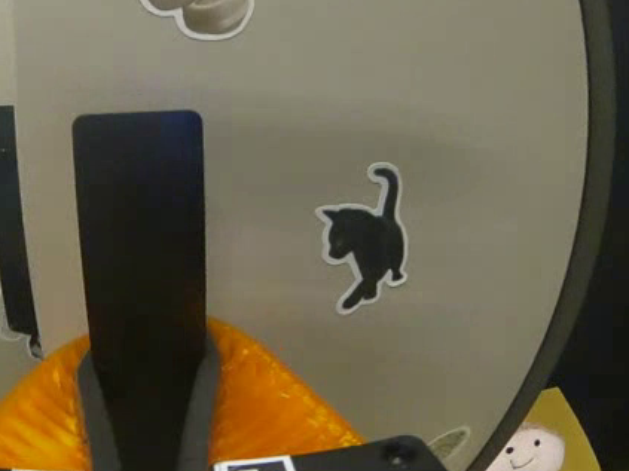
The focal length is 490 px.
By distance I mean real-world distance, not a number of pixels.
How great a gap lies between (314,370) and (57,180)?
118 millimetres

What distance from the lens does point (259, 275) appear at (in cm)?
15.3

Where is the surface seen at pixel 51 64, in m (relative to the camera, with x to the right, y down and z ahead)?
(-0.076, -0.057, 0.116)

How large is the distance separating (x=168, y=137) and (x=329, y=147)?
0.178 feet

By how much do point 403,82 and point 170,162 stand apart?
0.08 m

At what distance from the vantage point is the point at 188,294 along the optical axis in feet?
0.39

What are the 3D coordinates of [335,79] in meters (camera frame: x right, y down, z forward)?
(0.008, -0.052, 0.138)

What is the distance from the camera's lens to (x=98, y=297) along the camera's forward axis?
0.365 ft

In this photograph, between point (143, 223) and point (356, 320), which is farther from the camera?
point (356, 320)

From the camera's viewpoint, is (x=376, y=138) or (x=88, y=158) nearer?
(x=88, y=158)

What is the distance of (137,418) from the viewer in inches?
4.85

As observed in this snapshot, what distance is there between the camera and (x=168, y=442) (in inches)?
5.06

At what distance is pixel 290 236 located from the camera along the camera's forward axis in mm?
151

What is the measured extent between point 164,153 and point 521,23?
0.437ft

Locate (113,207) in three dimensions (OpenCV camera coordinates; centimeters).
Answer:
(-4.8, -0.7, 10.7)

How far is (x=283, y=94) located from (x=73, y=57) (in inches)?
2.56

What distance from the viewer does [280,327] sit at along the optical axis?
0.529 feet

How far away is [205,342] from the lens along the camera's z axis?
12.4 cm

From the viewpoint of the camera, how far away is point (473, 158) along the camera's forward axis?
157mm

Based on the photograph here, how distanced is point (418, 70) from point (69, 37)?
0.11 m

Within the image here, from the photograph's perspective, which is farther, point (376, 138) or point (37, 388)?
point (376, 138)
